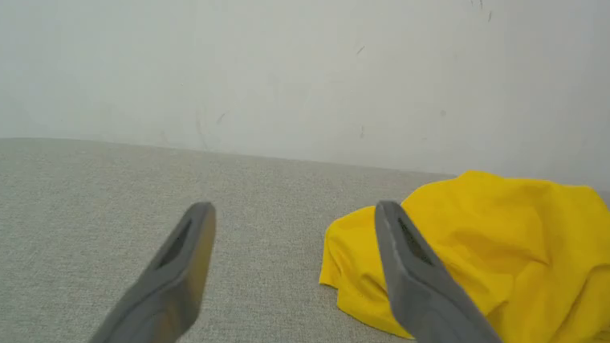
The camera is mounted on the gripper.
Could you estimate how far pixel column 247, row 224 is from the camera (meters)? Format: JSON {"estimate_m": 0.338}
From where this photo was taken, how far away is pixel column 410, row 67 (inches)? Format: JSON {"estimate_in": 23.2}
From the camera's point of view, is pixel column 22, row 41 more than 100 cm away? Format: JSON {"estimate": false}
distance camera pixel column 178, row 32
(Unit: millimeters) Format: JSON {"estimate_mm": 551}
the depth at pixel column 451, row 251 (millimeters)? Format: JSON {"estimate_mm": 247}
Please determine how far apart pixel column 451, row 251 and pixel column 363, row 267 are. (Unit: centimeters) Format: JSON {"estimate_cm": 5.5}
